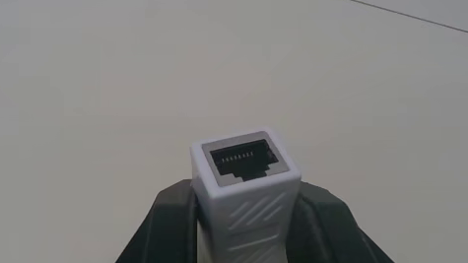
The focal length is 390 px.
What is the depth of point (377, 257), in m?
0.066
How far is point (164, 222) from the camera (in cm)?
7.5
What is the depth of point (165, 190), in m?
0.089
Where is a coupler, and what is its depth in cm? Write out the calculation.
Position in the image: (246, 190)
Edge pixels: (204, 213), (298, 191)
Span in pixels = sqrt((298 - 204)^2 + (213 - 191)^2) = 97 px
Physical span ≈ 2.1 cm
Depth = focal length * physical span / span in pixels = 390 * 2.1 / 97 = 8.4 cm
